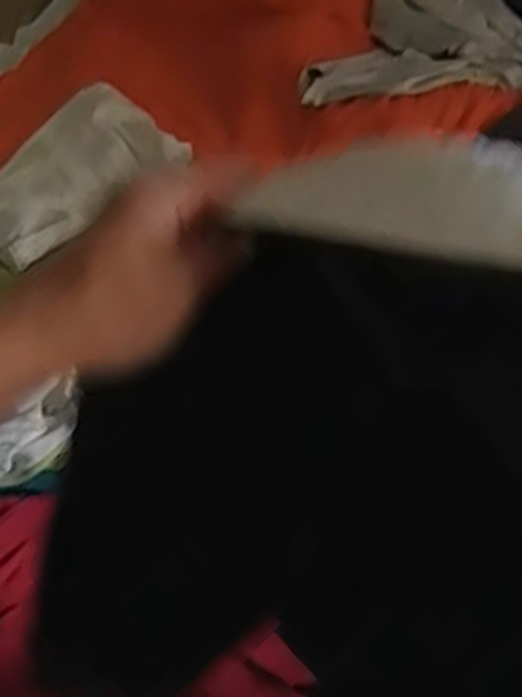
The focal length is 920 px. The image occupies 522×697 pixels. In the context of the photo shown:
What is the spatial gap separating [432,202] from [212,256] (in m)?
0.092

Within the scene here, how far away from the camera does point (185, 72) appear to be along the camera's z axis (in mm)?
1450

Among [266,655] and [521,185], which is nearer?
[521,185]

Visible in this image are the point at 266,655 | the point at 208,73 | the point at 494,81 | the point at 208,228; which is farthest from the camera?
the point at 208,73

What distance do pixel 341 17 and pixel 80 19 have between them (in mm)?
455

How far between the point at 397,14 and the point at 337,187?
3.920ft

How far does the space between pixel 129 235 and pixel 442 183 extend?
108mm

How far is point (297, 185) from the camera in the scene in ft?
1.088

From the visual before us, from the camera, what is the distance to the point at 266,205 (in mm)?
334

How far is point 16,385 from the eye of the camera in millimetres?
308

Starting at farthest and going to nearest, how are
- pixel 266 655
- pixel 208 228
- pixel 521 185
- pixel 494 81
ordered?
pixel 494 81
pixel 266 655
pixel 208 228
pixel 521 185

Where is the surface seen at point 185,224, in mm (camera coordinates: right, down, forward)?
(-27, -45, 333)

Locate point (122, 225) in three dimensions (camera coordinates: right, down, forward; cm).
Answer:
(-4.8, -4.2, 31.9)

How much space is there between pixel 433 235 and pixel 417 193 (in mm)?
15

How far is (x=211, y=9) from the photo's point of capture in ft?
4.928

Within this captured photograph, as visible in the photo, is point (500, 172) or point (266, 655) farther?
point (266, 655)

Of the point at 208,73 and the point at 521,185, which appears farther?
the point at 208,73

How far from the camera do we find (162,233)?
1.079 ft

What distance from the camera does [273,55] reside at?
1.431 metres

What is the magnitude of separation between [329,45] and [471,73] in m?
0.219

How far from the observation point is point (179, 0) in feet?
4.998

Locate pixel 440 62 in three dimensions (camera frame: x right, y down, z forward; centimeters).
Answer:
(25.7, -40.9, 133.0)

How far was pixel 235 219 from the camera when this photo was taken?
1.100ft
